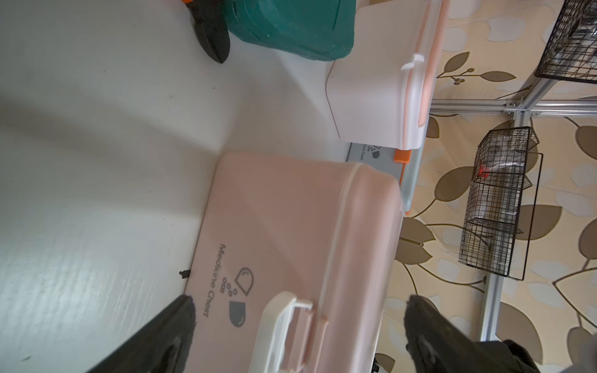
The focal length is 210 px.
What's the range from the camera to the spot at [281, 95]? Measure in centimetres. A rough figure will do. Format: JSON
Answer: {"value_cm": 26}
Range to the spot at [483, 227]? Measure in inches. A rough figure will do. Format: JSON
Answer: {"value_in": 24}
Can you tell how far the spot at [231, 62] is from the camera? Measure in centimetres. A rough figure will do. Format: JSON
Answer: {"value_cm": 19}
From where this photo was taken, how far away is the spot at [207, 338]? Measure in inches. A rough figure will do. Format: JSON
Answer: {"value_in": 7}
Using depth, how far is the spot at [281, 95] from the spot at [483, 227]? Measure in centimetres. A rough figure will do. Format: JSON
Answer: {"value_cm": 69}
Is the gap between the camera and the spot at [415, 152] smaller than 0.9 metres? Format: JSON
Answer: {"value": true}
